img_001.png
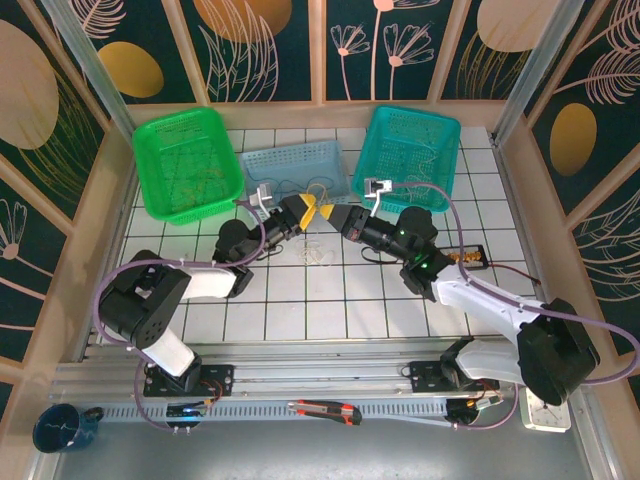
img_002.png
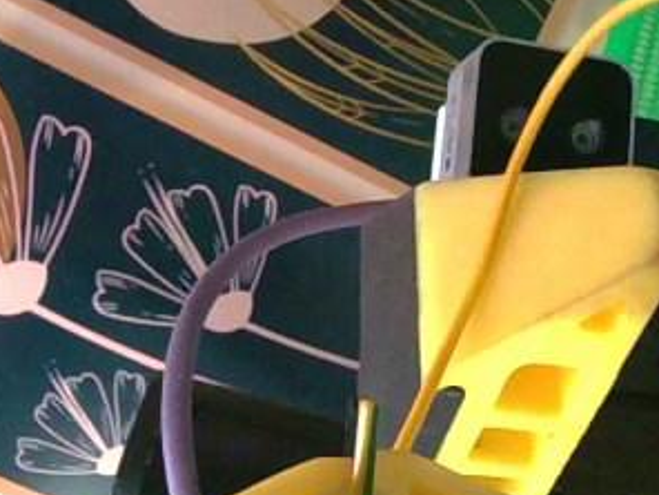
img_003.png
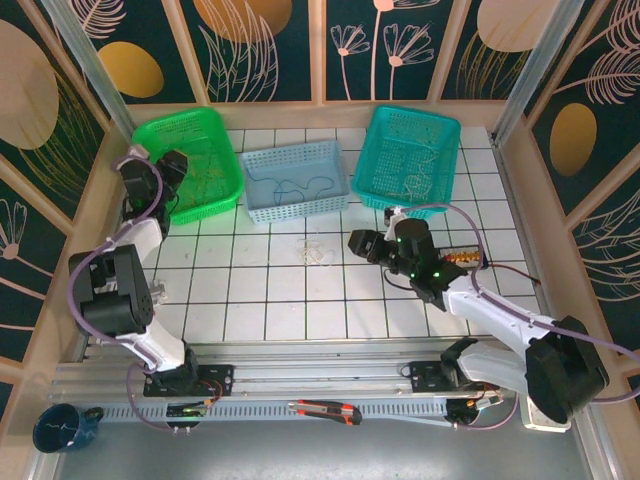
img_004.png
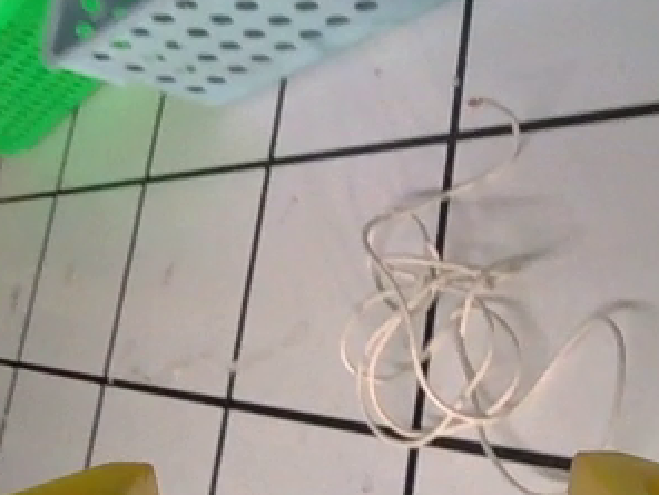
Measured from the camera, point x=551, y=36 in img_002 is 74.8 cm away.
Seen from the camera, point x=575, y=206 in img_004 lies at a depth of 25.8 cm.
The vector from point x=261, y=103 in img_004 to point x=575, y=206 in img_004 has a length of 17.2 cm.
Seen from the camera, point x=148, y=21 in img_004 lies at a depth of 32.1 cm.
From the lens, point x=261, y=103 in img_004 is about 38.7 cm away.
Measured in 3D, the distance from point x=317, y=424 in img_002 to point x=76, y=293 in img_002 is 48.9 cm.
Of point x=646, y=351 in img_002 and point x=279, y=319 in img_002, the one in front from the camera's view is point x=646, y=351 in img_002.
